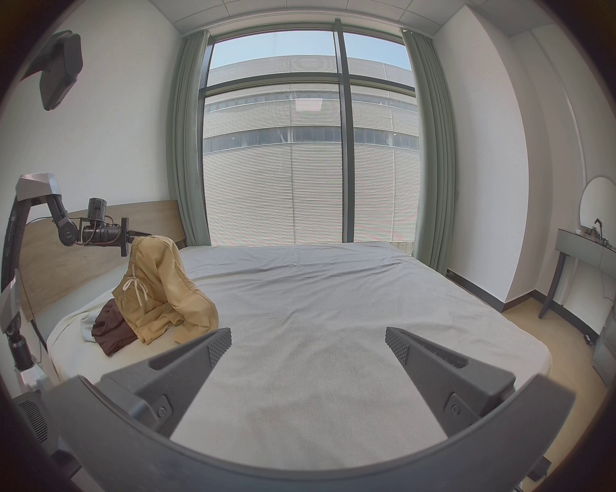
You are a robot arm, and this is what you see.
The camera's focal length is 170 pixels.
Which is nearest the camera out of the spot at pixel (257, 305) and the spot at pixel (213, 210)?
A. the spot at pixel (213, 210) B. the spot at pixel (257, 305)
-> B
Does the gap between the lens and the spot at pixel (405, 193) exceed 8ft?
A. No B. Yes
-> A
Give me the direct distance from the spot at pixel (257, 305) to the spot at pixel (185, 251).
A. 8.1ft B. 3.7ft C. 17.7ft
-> B
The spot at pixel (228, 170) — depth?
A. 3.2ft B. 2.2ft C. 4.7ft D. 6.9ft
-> C
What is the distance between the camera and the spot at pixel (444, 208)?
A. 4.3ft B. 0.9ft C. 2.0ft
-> A
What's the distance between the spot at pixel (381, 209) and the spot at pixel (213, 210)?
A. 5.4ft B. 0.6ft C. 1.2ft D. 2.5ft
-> A
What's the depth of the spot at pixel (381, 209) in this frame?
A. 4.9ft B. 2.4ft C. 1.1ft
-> A
